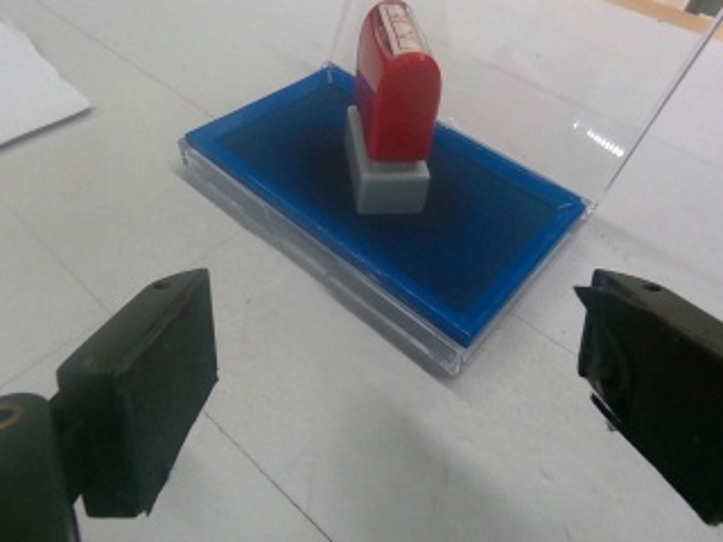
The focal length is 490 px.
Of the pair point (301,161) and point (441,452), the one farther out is point (301,161).
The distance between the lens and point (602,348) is 9.0 centimetres.
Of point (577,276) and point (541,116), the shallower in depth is point (577,276).
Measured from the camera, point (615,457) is 14.2 centimetres away.
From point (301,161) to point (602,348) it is 13.1 centimetres.
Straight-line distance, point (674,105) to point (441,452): 24.5 centimetres.
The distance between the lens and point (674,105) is 27.0 centimetres.
